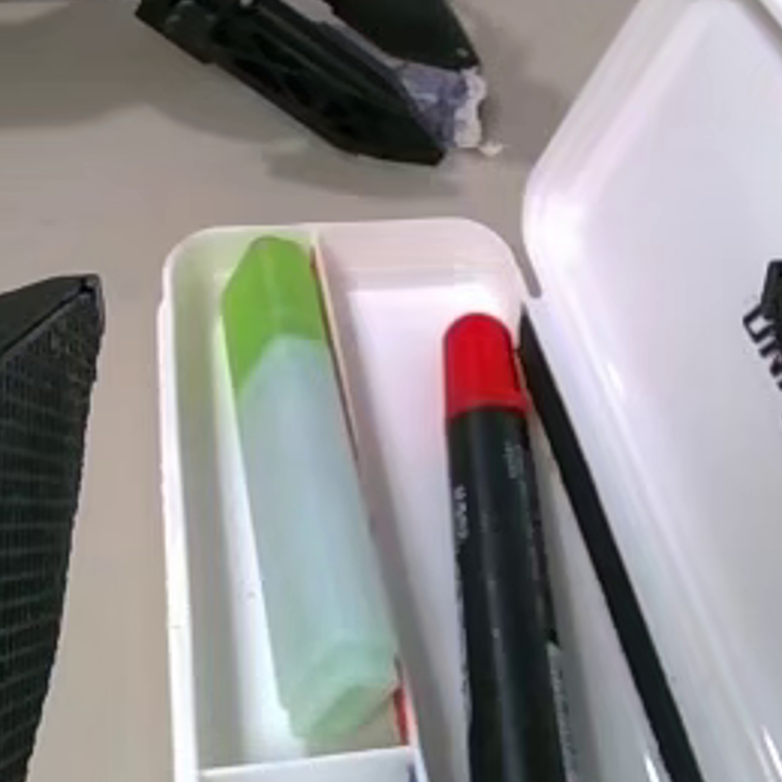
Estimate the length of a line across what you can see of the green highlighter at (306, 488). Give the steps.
True size ≈ 2.1 cm
Edge pixels: (250, 499), (357, 480)
Size in the image = √((357 - 250)² + (499 - 480)²) = 109 px
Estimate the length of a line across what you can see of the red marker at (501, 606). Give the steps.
True size ≈ 1.6 cm
Edge pixels: (462, 612), (549, 600)
Size in the image = √((549 - 462)² + (612 - 600)²) = 88 px
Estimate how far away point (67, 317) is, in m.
0.096
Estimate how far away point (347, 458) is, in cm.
23.9
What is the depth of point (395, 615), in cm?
22.9
